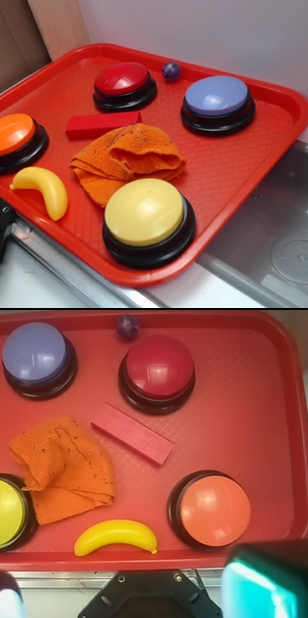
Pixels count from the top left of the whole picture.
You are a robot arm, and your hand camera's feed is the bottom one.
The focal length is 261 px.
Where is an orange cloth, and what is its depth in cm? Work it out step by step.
Location: (63, 467)
Edges: (47, 421), (82, 513)
Apparent size = √((82 - 47)² + (513 - 421)²) = 98 px
Actual size ≈ 10.6 cm
Depth = focal length · actual size / apparent size = 261 · 10.6 / 98 = 28.2 cm
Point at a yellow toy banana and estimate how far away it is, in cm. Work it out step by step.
Location: (115, 536)
Edges: (78, 538), (156, 536)
Apparent size = √((156 - 78)² + (538 - 536)²) = 78 px
Actual size ≈ 8.5 cm
Depth = focal length · actual size / apparent size = 261 · 8.5 / 78 = 28.4 cm
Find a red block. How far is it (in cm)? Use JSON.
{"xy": [131, 434], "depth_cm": 29.1}
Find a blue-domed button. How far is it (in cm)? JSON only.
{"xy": [39, 353], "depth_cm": 27.5}
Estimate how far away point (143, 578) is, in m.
0.287
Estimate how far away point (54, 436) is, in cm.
26.1
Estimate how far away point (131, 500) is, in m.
0.300
